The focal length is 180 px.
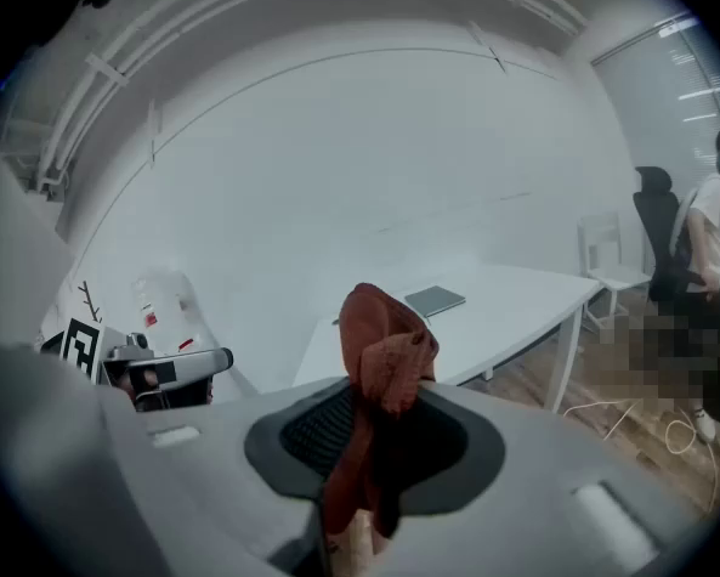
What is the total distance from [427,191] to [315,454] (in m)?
1.033

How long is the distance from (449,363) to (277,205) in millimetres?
970

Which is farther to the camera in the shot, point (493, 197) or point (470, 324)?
point (493, 197)

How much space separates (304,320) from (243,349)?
1.488 feet

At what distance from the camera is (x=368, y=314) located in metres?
0.119

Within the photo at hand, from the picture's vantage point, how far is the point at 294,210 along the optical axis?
0.849 m

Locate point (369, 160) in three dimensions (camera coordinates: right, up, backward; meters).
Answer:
(0.042, 0.635, -0.808)

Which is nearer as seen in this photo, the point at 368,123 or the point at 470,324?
the point at 470,324

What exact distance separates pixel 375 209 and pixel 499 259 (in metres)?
0.782

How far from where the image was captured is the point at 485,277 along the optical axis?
2.297 feet

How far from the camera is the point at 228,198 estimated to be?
82.1 centimetres

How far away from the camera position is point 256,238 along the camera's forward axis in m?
0.871

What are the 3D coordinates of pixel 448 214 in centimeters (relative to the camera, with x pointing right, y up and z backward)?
(46.2, 39.2, -86.7)

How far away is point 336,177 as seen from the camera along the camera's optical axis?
0.823 meters

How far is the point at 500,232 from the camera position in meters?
0.888

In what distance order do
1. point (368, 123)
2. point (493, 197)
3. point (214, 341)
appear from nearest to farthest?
point (368, 123)
point (493, 197)
point (214, 341)

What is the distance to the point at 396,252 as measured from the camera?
900 millimetres

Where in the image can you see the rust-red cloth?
(385, 340)
